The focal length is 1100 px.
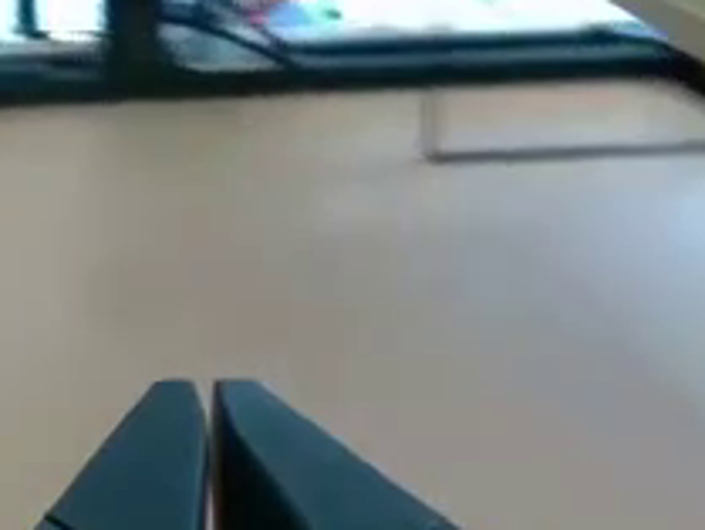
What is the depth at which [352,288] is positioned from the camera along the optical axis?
48.3 centimetres

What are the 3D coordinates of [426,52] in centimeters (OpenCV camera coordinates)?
(4.5, -14.1, 75.7)

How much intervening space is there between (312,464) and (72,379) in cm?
33.5

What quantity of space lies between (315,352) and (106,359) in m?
0.08

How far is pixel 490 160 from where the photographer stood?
2.043 feet

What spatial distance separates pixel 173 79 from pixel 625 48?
29.5 centimetres

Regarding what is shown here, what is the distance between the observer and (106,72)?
711 millimetres

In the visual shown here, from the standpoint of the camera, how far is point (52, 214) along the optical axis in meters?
0.54

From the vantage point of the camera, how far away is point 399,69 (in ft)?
2.42

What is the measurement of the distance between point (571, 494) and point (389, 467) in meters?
0.06

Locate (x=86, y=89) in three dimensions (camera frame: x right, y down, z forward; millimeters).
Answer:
(-176, -116, 712)

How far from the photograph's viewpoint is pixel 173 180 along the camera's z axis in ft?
1.93

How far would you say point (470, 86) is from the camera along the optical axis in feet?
2.44

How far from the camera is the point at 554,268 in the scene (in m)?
0.51

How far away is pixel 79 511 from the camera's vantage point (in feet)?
0.24

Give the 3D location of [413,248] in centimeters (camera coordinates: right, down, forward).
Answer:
(2.5, -0.8, 52.1)

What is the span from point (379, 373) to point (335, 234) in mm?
123

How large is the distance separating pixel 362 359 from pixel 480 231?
0.13m

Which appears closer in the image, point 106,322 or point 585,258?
point 106,322
